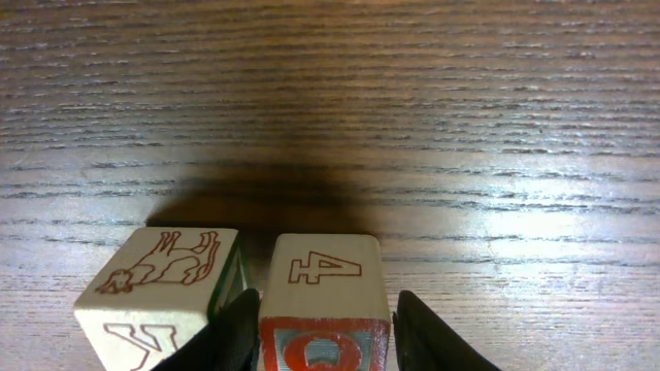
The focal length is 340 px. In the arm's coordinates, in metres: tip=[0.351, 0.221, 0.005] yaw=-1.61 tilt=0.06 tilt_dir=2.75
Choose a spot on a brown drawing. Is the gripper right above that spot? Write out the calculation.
Brown drawing: at (172, 264)
Where the gripper would land: (327, 271)
Offset right in the picture ≈ -0.039 m
Offset up in the picture ≈ 0.017 m
Picture right, in the arm's axes = (cos(yaw), sin(yaw)) = (cos(-1.61), sin(-1.61)) = (-0.039, -0.999)
Picture up, in the arm's axes = (-sin(yaw), cos(yaw)) = (0.999, -0.039)
Move = offset right × picture right + offset up × picture up = -0.039 × (-0.039, -0.999) + 0.017 × (0.999, -0.039) = (0.019, 0.038) m
Goal = tip + move = (0.351, 0.221) + (0.019, 0.038) = (0.370, 0.259) m
Distance to move = √(0.019² + 0.038²) = 0.042 m
Lined up (within 0.02 m)? 0.042 ≥ 0.02, so no
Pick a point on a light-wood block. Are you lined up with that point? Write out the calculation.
Light-wood block: at (324, 313)
Where the gripper would land: (327, 271)
Offset right in the picture ≈ 0.000 m
Offset up in the picture ≈ 0.017 m, after correcting for the viewing angle (in raw pixels, the point is below the landing spot)
Picture right, in the arm's axes = (cos(yaw), sin(yaw)) = (cos(-1.61), sin(-1.61)) = (-0.039, -0.999)
Picture up, in the arm's axes = (-sin(yaw), cos(yaw)) = (0.999, -0.039)
Move = offset right × picture right + offset up × picture up = 0.000 × (-0.039, -0.999) + 0.017 × (0.999, -0.039) = (0.017, -0.001) m
Goal = tip + move = (0.351, 0.221) + (0.017, -0.001) = (0.368, 0.220) m
Distance to move = √(0.017² + (-0.001)²) = 0.017 m
Lined up (within 0.02 m)? 0.017 < 0.02, so yes
